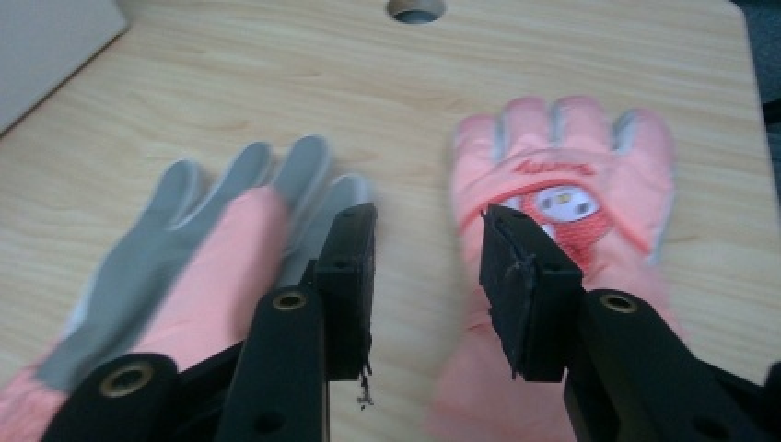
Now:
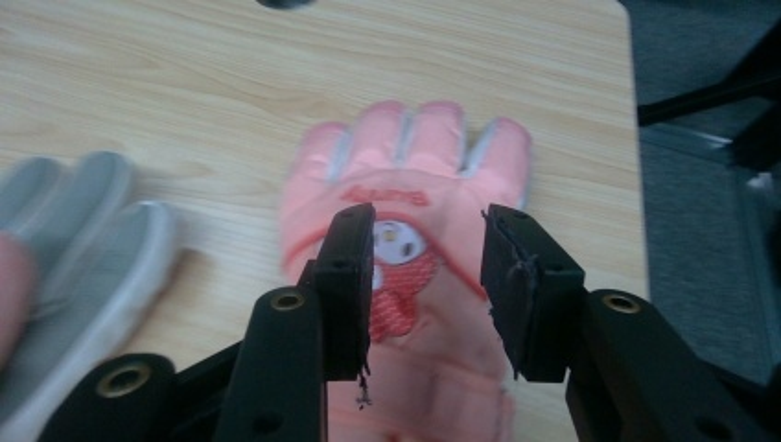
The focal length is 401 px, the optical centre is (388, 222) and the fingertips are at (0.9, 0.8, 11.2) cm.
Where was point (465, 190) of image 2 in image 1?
[623, 164]
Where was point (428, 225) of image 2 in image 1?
[598, 190]
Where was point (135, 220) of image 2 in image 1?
[340, 188]
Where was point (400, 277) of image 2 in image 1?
[574, 231]
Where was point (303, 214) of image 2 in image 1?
[478, 185]
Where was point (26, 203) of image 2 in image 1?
[256, 175]
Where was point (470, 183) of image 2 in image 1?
[627, 159]
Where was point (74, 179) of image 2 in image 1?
[287, 157]
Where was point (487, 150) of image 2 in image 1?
[635, 133]
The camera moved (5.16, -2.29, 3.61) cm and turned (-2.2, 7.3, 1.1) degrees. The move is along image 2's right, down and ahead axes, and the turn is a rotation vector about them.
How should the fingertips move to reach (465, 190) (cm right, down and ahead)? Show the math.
Match in image 1: (623, 164)
Lens distortion: small
Corrected for the turn = (623, 164) rotated by (2.2, -7.3, -1.1) degrees = (559, 149)
Parallax in x = 559 - 465 = 94 px
Pixels from centre = 559 - 388 = 171 px
Depth = (focal length · move right - pixels from centre · move ahead) / parallax = (401 · 5.16 - 171 · 3.61) / 94 = (2069.16 - 617.31) / 94 = 1451.85 / 94 = 15.4 cm
Right of the camera = (x - centre x) · depth / focal length = (465 - 388) · 15.4 / 401 = 3.0 cm
Down from the camera = (y - centre y) · depth / focal length = (190 - 222) · 15.4 / 401 = -1.2 cm
Offset = (right, down, depth) - fingertips = (3.0, -1.2, 15.4) - (0.9, 0.8, 11.2) = (2.1, -2.0, 4.2) cm
Is that point where the fingertips would close? no
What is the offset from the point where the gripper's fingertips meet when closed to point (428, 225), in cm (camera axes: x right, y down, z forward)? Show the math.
Match in image 1: (598, 190)
Lens distortion: small
Corrected for the turn = (598, 190) rotated by (2.2, -7.3, -1.1) degrees = (537, 173)
Parallax in x = 537 - 428 = 109 px
Pixels from centre = 537 - 388 = 149 px
Depth = (focal length · move right - pixels from centre · move ahead) / parallax = (401 · 5.16 - 149 · 3.61) / 109 = (2069.16 - 537.89) / 109 = 1531.27 / 109 = 14.0 cm
Right of the camera = (x - centre x) · depth / focal length = (428 - 388) · 14.0 / 401 = 1.4 cm
Down from the camera = (y - centre y) · depth / focal length = (225 - 222) · 14.0 / 401 = 0.1 cm
Offset = (right, down, depth) - fingertips = (1.4, 0.1, 14.0) - (0.9, 0.8, 11.2) = (0.5, -0.7, 2.8) cm
Is that point where the fingertips would close? no
